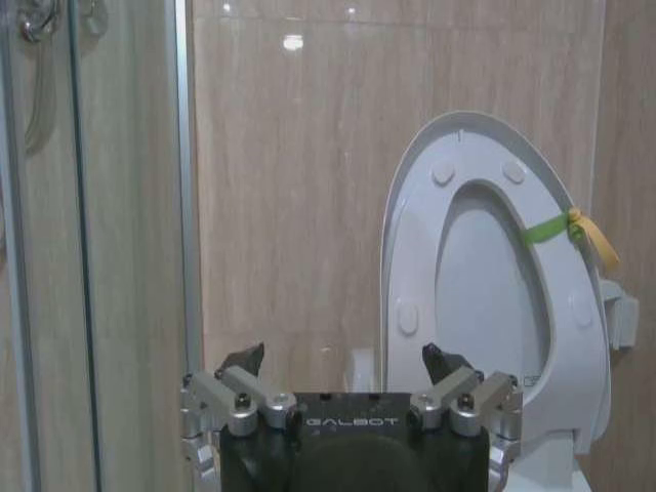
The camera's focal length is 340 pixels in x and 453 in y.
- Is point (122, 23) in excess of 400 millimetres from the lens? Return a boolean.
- true
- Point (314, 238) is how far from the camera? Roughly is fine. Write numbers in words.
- eight hundred ninety-seven millimetres
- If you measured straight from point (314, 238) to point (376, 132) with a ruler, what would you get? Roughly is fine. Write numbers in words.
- two hundred seventy millimetres
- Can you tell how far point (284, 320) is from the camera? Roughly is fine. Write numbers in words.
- nine hundred three millimetres
